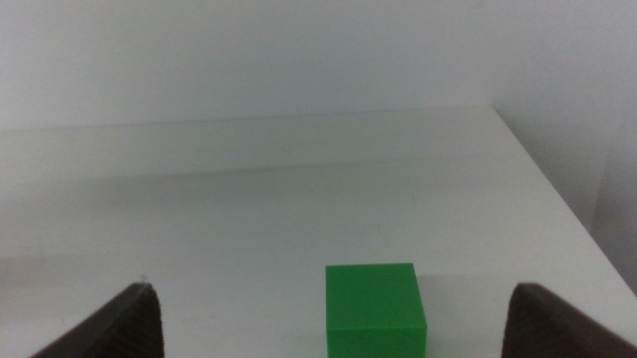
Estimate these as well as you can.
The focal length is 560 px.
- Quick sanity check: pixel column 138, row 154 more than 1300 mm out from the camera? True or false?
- false
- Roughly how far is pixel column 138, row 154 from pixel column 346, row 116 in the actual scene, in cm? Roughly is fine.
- They're about 23 cm apart.
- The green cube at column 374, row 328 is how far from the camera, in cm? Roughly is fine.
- Its depth is about 29 cm.
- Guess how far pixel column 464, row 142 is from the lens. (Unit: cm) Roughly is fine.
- I'd estimate 59 cm.
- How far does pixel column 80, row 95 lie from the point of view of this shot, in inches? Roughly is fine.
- Somewhere near 25 in.
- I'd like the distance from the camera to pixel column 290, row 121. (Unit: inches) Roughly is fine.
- Approximately 25 in.
